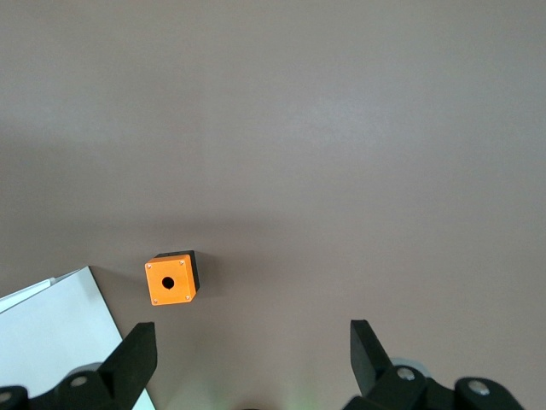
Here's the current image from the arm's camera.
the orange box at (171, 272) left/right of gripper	left
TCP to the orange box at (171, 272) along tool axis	39.3 cm
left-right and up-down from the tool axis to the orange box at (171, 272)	left by 16.2 cm; down by 10.0 cm
